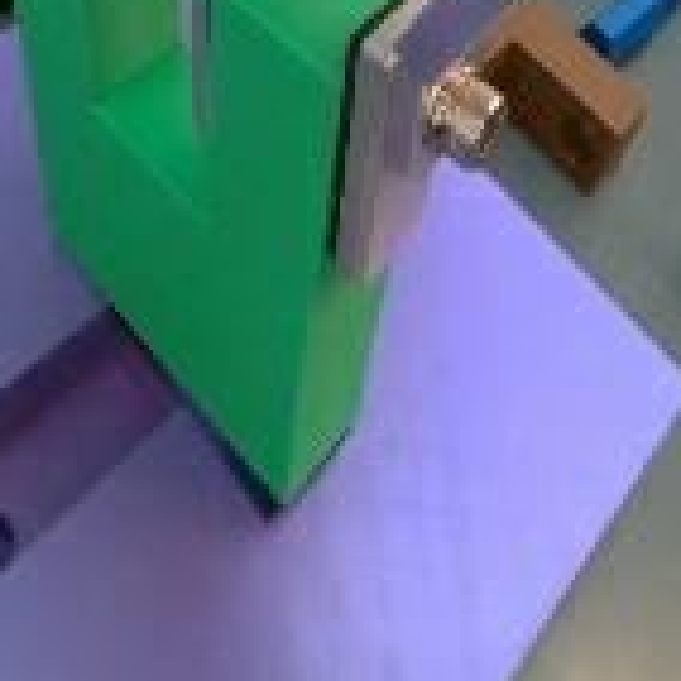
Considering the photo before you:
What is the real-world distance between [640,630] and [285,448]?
0.520 feet

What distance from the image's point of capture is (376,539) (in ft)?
0.674

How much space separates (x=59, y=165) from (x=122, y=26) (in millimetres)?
43

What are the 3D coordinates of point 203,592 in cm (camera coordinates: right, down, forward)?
(-3.5, 4.8, 18.8)

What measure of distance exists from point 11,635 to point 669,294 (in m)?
0.292

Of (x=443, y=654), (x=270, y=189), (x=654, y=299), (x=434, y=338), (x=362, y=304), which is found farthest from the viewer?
(x=654, y=299)

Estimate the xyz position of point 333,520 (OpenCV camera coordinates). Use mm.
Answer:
(-2, 36, 205)

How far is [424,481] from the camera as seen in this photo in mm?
216

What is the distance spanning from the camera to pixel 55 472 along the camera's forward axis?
0.707 ft

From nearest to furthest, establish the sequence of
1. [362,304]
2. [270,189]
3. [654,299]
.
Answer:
[270,189] → [362,304] → [654,299]

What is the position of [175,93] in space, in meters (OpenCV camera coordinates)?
(-0.041, -0.046, 0.181)

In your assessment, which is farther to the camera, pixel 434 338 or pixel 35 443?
pixel 434 338

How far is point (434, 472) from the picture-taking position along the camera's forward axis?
8.60 inches

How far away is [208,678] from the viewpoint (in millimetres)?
179

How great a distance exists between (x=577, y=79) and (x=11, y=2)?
268mm

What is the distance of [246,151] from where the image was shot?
14.0 centimetres

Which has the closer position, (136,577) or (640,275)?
(136,577)

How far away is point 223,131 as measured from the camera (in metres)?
0.142

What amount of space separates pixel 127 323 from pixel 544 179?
0.712 feet

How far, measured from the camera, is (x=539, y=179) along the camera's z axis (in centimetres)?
36.5

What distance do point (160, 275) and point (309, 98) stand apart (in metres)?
0.077

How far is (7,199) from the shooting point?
0.227 metres
